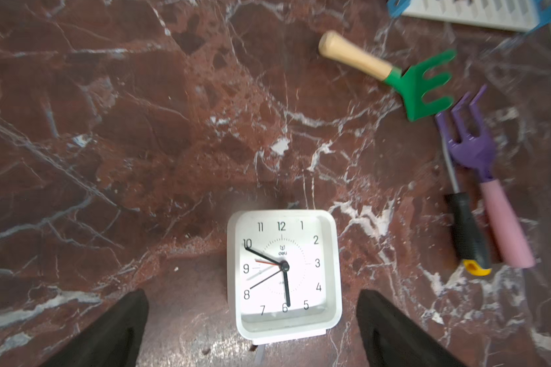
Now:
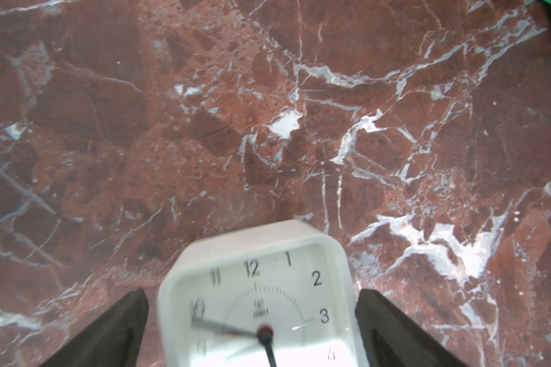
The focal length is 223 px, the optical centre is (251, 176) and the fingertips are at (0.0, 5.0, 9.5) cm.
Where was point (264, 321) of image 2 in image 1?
[284, 258]
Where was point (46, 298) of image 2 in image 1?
[106, 274]
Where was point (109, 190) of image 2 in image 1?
[162, 187]
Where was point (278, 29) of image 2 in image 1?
[274, 89]
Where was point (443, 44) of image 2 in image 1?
[358, 107]
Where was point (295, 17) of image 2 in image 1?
[283, 83]
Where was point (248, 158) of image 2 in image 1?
[259, 166]
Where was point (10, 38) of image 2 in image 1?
[80, 70]
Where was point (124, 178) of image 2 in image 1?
[174, 178]
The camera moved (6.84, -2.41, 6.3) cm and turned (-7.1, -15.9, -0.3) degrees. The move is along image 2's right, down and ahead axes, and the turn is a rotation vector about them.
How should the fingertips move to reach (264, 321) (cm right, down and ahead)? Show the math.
Same point in image 1: (284, 258)
Lens distortion: small
With the camera's turn undone = (284, 258) rotated by (7.1, 15.9, 0.3) degrees = (349, 233)
Disparity in y = 233 − 321 = -88 px
Pixels from centre = 233 − 176 = 57 px
Depth = (focal length × move down − pixels from centre × move ahead) / disparity = (223 × (-2.41) − 57 × 6.3) / (-88) = (-537.43 − 359.1) / (-88) = -896.53 / (-88) = 10.2 cm
Right of the camera ≈ 0.6 cm
Down from the camera ≈ 6.2 cm
Offset = (right, down, depth) − fingertips = (0.6, 6.2, 10.2) − (0.0, 5.0, 9.5) = (0.6, 1.2, 0.7) cm
If I closed now, would that point be between the fingertips? maybe
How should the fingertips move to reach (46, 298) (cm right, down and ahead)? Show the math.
Same point in image 1: (106, 274)
Lens distortion: small
With the camera's turn undone = (106, 274) rotated by (7.1, 15.9, 0.3) degrees = (186, 232)
Disparity in x = 186 − 46 = 140 px
Pixels from centre = 186 − 251 = -65 px
Depth = (focal length × move right − pixels from centre × move ahead) / disparity = (223 × 6.84 − (-65) × 6.3) / 140 = (1525.32 − (-409.5)) / 140 = 1934.82 / 140 = 13.8 cm
Right of the camera ≈ -12.7 cm
Down from the camera ≈ 7.1 cm
Offset = (right, down, depth) − fingertips = (-12.7, 7.1, 13.8) − (0.0, 5.0, 9.5) = (-12.7, 2.1, 4.3) cm
If I closed now, would that point be between the fingertips? no
